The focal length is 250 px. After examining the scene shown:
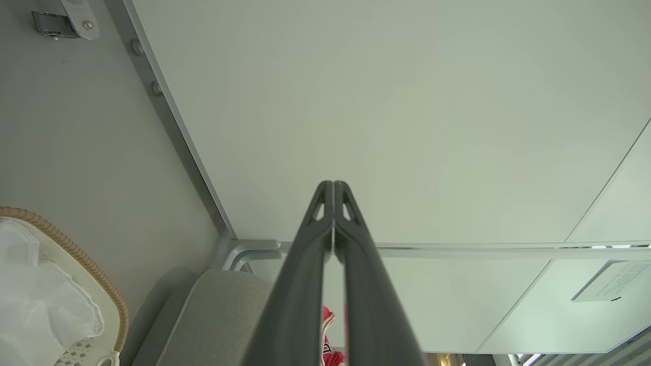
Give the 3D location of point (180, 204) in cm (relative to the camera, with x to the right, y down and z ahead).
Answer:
(-42.7, 8.7, 72.1)

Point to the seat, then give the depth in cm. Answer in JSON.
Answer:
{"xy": [213, 315], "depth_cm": 56.4}

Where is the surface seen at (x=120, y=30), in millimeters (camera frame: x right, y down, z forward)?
(-458, -321, 525)

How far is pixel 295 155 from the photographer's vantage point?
2.172 feet

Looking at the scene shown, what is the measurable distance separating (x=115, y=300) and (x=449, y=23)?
2.418ft

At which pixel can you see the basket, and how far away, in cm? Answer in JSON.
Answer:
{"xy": [109, 300], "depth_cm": 36.2}

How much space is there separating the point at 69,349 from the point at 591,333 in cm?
218.2

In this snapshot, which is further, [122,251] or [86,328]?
[122,251]

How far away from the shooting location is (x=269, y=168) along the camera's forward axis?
69.1 centimetres

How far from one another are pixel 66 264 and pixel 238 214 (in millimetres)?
505

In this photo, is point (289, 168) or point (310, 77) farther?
point (289, 168)

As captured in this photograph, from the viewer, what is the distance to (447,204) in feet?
2.376

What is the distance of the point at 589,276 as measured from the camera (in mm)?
946

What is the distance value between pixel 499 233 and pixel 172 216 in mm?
999

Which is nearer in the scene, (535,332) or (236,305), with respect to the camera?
(236,305)

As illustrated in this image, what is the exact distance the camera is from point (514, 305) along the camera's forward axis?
42.66 inches

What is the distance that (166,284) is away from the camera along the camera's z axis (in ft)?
2.157

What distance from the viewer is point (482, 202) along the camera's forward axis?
0.709m

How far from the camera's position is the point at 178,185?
71.4cm
